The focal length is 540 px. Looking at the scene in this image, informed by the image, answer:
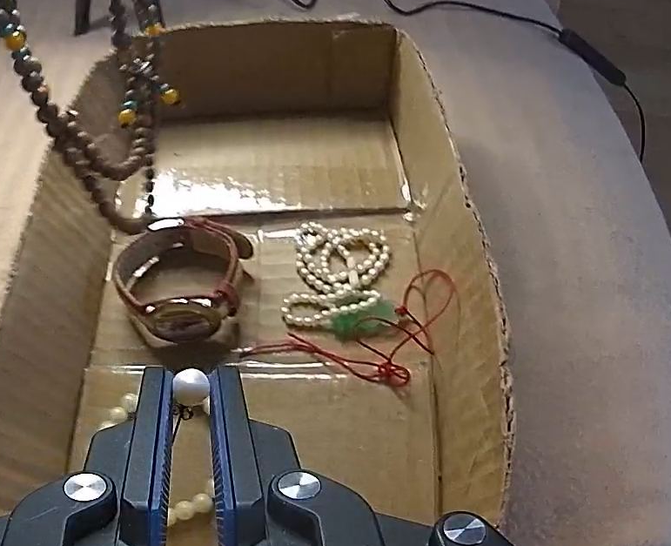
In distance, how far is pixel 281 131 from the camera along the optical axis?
0.972 ft

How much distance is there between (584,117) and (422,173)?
0.167 meters

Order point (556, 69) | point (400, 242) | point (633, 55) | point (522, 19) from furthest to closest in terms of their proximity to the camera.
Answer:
point (633, 55) > point (522, 19) > point (556, 69) > point (400, 242)

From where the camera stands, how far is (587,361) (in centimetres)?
24.0

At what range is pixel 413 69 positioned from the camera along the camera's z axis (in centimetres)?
25.4

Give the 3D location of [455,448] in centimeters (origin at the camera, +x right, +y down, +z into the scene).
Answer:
(4.8, 6.5, 19.2)

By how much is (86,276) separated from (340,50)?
17.8cm

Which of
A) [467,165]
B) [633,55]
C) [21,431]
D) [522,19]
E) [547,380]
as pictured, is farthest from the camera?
[633,55]

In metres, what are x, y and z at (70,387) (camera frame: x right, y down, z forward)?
(-0.110, 0.050, 0.204)

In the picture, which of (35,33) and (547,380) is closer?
(547,380)

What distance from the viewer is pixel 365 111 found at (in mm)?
306

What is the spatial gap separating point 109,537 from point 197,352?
16.6cm

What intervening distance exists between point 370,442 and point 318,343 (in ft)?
0.163

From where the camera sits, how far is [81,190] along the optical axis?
0.766 ft

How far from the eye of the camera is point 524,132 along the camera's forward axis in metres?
0.318

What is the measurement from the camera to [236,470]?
0.081 metres

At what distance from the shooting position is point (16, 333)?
174 millimetres

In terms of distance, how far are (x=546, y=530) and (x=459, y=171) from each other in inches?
6.05

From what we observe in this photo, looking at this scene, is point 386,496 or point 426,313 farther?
point 426,313

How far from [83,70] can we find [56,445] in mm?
284

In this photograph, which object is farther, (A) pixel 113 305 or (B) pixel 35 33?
(B) pixel 35 33

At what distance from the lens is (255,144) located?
0.290m

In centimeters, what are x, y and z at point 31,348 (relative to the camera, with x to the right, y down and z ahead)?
(-11.6, 3.1, 18.2)
